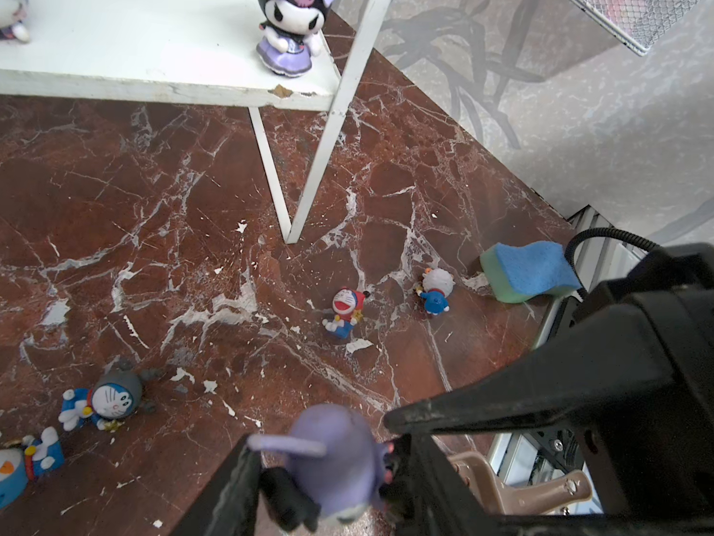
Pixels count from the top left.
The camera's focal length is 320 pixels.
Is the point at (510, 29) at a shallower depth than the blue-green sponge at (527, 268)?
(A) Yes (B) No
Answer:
(B)
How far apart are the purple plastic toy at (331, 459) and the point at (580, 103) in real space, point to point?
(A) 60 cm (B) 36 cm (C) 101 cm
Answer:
(A)
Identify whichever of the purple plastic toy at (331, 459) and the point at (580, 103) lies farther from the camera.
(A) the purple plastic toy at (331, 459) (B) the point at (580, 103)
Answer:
(B)
